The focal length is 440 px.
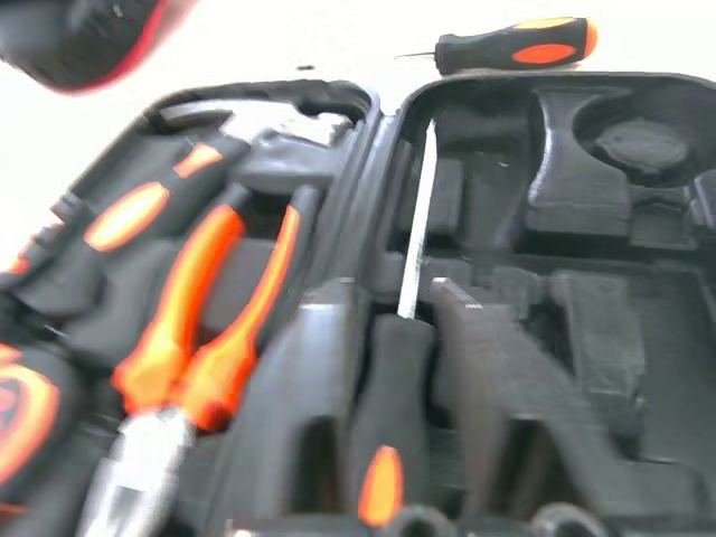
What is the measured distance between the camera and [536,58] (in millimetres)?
257

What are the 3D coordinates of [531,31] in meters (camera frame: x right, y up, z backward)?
(0.100, 0.138, -0.251)

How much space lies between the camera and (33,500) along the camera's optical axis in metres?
0.122

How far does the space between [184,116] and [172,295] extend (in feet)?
0.428

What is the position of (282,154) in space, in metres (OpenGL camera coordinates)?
(-0.035, 0.054, -0.206)

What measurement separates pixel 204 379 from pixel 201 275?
0.046m

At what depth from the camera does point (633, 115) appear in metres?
0.196

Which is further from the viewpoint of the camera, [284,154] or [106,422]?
[284,154]

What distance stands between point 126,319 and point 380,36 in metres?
0.270

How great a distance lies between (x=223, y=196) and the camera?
0.638ft

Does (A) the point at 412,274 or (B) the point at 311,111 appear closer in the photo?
(A) the point at 412,274

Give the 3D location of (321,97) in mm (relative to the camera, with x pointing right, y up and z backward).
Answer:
(-19, 91, -233)

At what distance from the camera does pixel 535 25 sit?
0.252 m

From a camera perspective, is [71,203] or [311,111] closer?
[71,203]

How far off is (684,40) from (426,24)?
0.163 metres

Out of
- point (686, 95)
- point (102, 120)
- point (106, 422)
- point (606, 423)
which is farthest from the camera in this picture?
point (102, 120)

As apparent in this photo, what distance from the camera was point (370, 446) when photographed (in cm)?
11.4

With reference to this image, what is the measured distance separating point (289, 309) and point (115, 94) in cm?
29.5

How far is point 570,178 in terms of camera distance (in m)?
0.167

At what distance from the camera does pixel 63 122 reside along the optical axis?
321 mm

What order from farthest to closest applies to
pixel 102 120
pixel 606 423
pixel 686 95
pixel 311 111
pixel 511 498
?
pixel 102 120
pixel 311 111
pixel 686 95
pixel 606 423
pixel 511 498

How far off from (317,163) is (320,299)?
0.406ft

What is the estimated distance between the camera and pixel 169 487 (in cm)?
11.8
